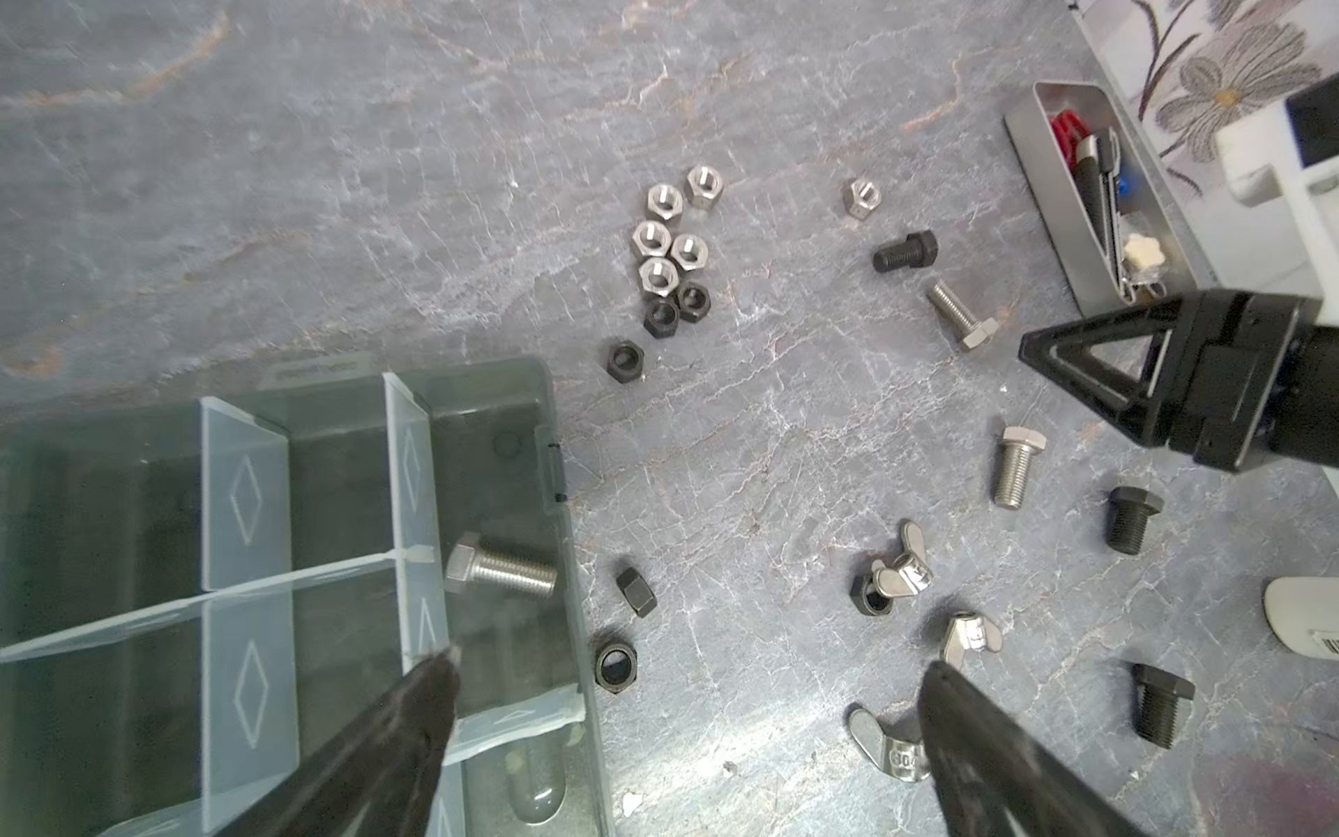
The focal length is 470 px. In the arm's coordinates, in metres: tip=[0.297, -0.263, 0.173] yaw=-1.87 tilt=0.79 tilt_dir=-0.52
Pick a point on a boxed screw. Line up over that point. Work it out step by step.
Boxed screw: at (499, 572)
Spot straight below the gripper: (612, 611)
Error right in the image ≈ -0.056 m
Error up in the image ≈ 0.019 m
Image right, in the arm's axes = (cos(yaw), sin(yaw)) = (cos(-1.87), sin(-1.87)) = (-0.295, -0.956)
Image up, in the arm's axes = (-sin(yaw), cos(yaw)) = (0.956, -0.295)
Move = error right × image right + error up × image up = -0.056 × (-0.295, -0.956) + 0.019 × (0.956, -0.295) = (0.035, 0.048) m
Target = tip + move = (0.297, -0.263) + (0.035, 0.048) = (0.332, -0.215) m
Length of the move = √(0.035² + 0.048²) = 0.059 m
Lined up before the move (within 0.02 m)? 0.059 ≥ 0.02, so no
